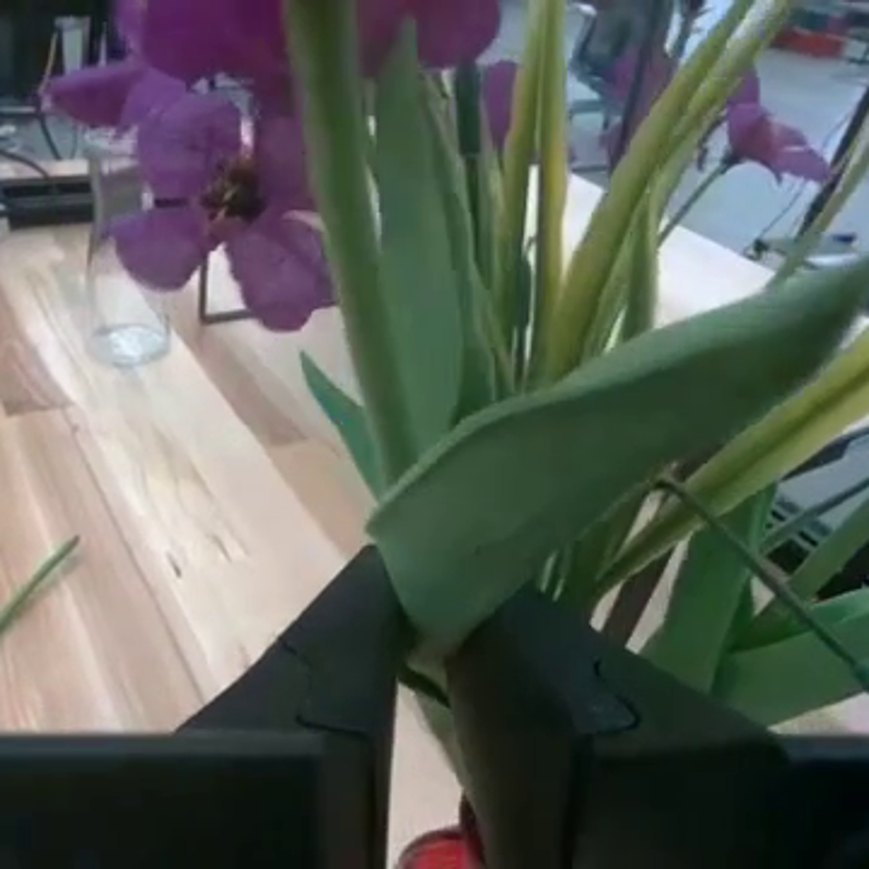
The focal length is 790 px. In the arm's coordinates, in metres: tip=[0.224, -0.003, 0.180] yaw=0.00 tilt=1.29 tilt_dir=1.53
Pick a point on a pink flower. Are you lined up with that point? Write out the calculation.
Pink flower: at (534, 517)
Spot straight below the gripper: below the picture
Error right in the picture ≈ 0.005 m
Error up in the picture ≈ -0.017 m (measured parallel to the ground, though from here the point appears above the landing spot)
Picture right, in the arm's axes = (cos(yaw), sin(yaw)) = (cos(0.00), sin(0.00)) = (1.000, 0.000)
Picture up, in the arm's axes = (-sin(yaw), cos(yaw)) = (0.000, 1.000)
Move = error right × picture right + error up × picture up = 0.005 × (1.000, 0.000) + (-0.017) × (0.000, 1.000) = (0.005, -0.017) m
New position = tip + move = (0.224, -0.003) + (0.005, -0.017) = (0.229, -0.020) m
Distance to move = √(0.005² + (-0.017)²) = 0.018 m
Lined up (within 0.02 m)? 0.018 < 0.02, so yes
